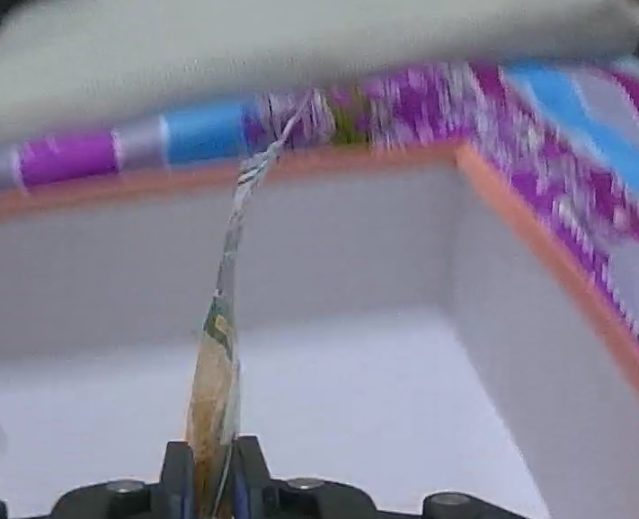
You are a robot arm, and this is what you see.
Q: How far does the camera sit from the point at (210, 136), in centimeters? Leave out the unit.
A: 51.0
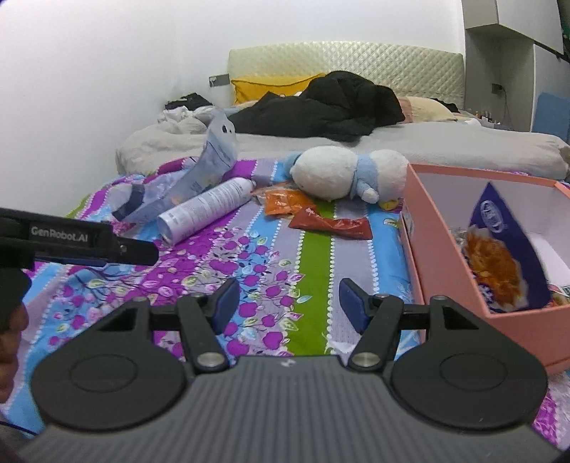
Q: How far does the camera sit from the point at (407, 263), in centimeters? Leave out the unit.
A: 33.4
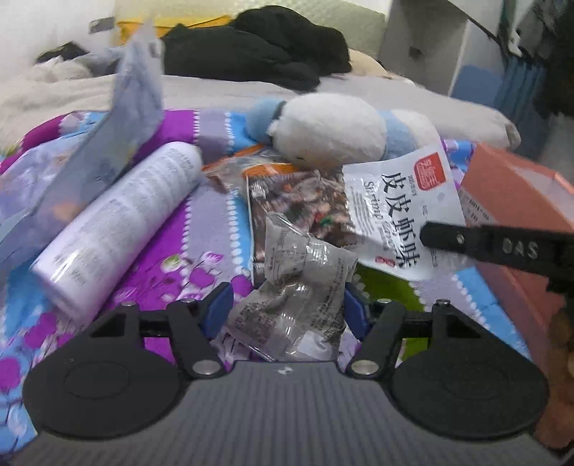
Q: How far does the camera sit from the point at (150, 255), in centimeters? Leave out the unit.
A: 19.8
